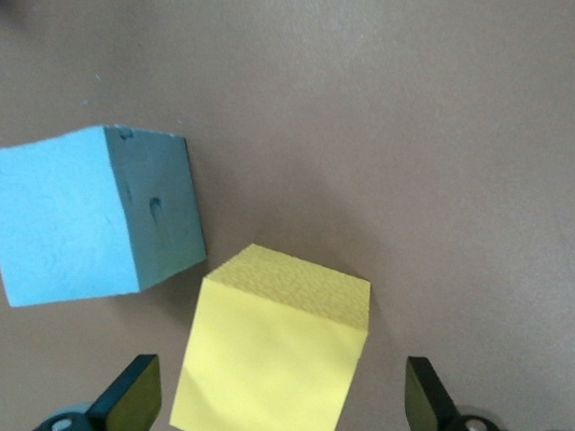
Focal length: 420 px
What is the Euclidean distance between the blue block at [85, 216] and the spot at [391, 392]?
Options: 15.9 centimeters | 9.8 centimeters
15.9 centimeters

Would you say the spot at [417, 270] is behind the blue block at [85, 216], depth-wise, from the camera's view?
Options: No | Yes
Yes

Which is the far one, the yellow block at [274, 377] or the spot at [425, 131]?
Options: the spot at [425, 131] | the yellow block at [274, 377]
the spot at [425, 131]

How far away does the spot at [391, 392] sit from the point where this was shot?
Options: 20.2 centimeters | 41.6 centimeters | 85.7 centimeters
20.2 centimeters

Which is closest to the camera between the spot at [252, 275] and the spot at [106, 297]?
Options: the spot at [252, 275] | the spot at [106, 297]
the spot at [252, 275]

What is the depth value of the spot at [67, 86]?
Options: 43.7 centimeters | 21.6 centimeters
21.6 centimeters

